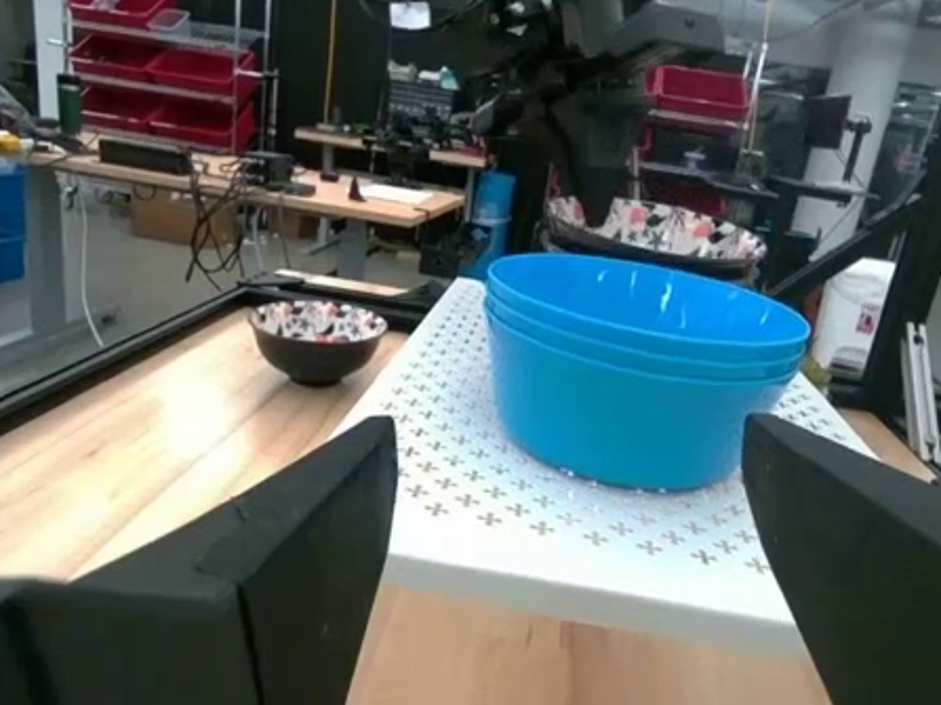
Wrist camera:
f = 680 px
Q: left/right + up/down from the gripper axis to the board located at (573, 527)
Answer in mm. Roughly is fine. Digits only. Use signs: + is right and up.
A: [8, -73]
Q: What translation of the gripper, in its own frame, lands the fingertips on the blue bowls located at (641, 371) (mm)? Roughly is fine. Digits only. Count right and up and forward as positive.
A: [28, -27, 96]
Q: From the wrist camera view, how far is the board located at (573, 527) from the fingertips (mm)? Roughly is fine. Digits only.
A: 109
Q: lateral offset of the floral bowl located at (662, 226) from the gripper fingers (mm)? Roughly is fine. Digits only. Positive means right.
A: 80
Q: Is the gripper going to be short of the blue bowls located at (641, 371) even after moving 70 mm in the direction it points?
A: Yes.
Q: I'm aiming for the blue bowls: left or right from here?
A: right
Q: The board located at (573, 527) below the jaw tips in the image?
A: Yes.
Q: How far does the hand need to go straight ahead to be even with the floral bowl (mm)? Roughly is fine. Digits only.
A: 324
